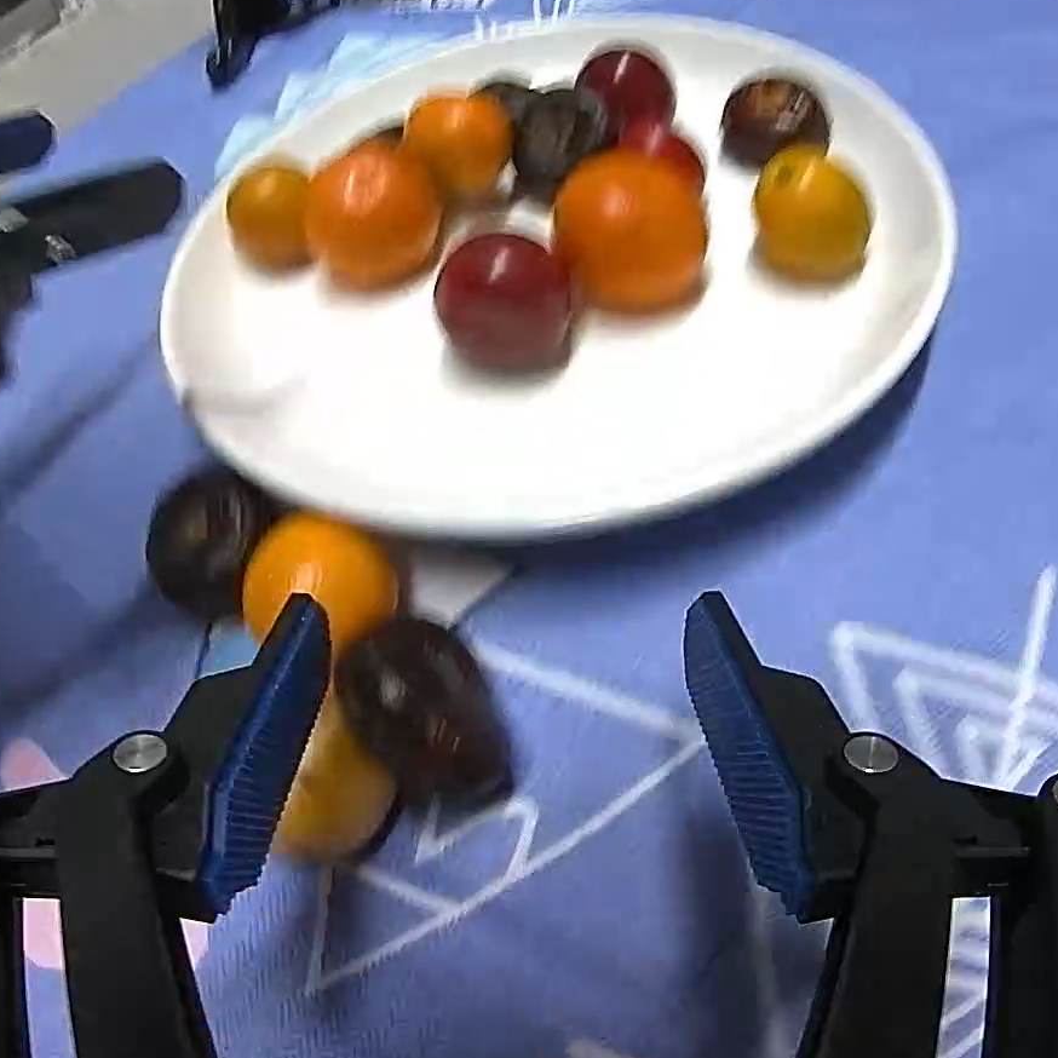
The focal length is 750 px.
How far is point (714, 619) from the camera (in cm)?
10.8
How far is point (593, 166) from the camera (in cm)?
20.7
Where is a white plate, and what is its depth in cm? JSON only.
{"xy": [339, 400], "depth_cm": 22.5}
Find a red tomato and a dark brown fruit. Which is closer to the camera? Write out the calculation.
Red tomato: pixel (501, 297), depth ~ 19.3 cm
Dark brown fruit: pixel (770, 110), depth ~ 23.8 cm
Depths: 19.3 < 23.8
Closer to the camera: red tomato
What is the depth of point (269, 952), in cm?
12.9
